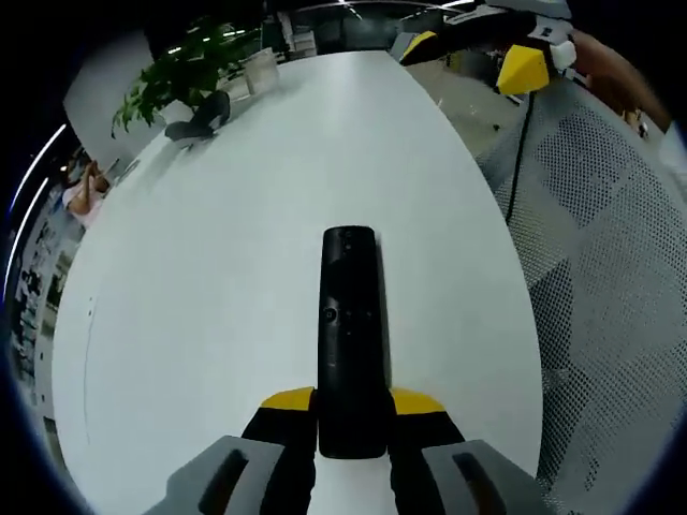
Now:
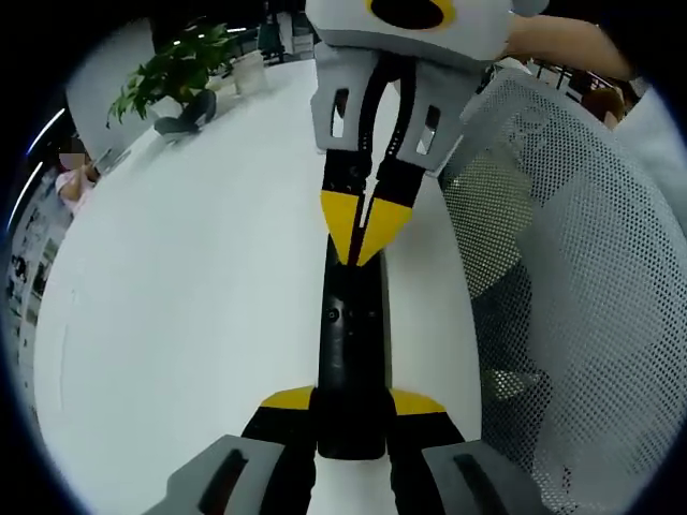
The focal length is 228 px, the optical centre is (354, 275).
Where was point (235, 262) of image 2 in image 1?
[288, 288]
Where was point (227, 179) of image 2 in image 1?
[259, 189]
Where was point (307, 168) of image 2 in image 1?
[352, 177]
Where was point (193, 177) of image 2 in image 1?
[217, 187]
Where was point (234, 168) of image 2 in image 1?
[265, 176]
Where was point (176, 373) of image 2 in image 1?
[231, 414]
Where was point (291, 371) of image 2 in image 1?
hidden
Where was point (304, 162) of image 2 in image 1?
[346, 169]
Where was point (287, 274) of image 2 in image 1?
hidden
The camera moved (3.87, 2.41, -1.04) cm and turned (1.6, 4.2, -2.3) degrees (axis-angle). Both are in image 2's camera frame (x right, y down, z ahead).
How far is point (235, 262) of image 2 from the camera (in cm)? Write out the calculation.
In image 1: (288, 288)
Lens distortion: too large to triangulate
Depth ≈ 17.6 cm
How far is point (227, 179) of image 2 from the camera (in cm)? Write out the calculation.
In image 1: (259, 189)
Lens distortion: too large to triangulate
Depth ≈ 23.4 cm
